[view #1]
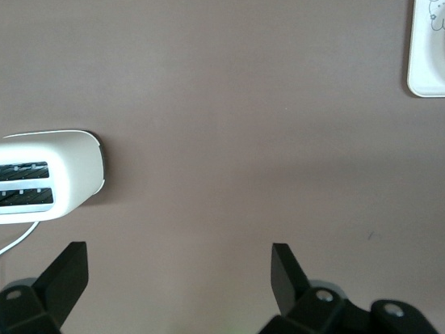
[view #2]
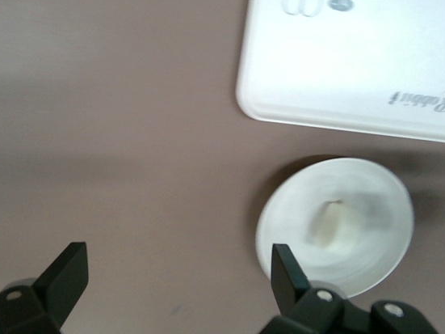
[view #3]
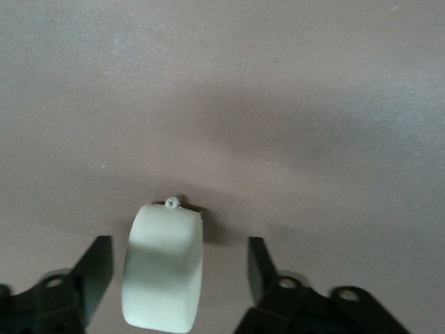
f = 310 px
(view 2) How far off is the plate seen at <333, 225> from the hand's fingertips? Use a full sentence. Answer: Measured at the fingertips, my distance to the plate seen at <333, 225> is 30.4 cm.
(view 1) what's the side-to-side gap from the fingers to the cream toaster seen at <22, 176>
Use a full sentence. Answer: The lateral offset of the cream toaster seen at <22, 176> from the gripper fingertips is 27.5 cm to the left.
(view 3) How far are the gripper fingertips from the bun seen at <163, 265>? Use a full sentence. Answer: Measured from the fingertips, the bun seen at <163, 265> is 3.0 cm away.
